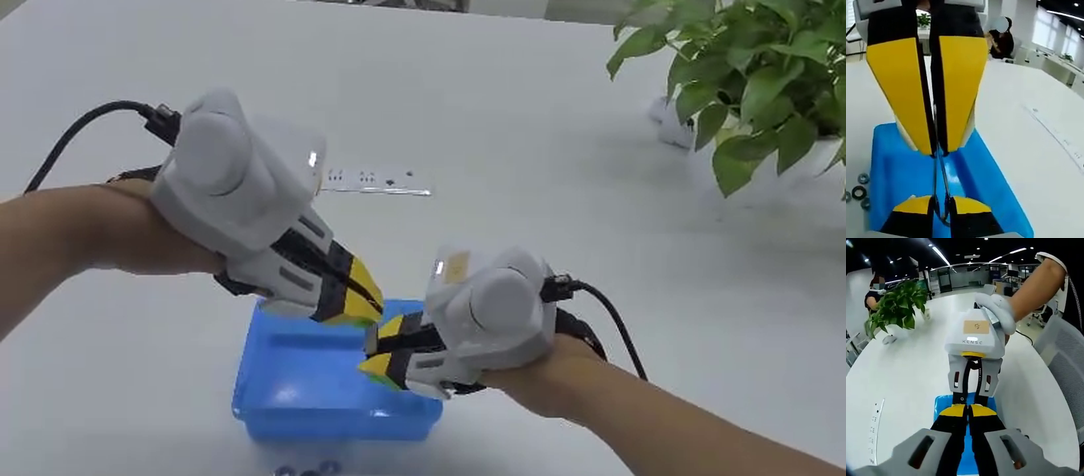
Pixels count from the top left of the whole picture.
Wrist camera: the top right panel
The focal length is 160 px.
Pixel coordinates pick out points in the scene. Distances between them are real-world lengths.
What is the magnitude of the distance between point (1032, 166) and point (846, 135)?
12.24 inches

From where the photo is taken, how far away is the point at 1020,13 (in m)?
3.37

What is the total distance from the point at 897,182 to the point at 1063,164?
0.928 feet

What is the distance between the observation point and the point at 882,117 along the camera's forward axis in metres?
0.26

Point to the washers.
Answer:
(855, 192)

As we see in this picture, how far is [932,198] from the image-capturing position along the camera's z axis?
9.4cm

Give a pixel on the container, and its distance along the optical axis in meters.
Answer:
(993, 190), 0.142 meters

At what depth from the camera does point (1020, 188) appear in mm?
189

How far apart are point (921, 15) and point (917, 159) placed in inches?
126.94

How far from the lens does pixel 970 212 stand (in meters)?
0.08

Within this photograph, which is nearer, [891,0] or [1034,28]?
[891,0]

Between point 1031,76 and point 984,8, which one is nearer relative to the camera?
point 984,8

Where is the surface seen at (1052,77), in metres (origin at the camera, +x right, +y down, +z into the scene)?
(0.569, -0.268, 0.860)

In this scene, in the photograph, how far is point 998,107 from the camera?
0.36 meters

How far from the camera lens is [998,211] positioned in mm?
132

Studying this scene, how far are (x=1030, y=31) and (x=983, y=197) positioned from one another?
4.95 m

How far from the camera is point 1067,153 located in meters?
0.27

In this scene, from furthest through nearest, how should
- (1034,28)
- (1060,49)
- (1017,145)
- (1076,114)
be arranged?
(1060,49), (1034,28), (1076,114), (1017,145)

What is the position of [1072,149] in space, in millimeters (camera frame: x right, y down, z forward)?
(249, 63, 285)
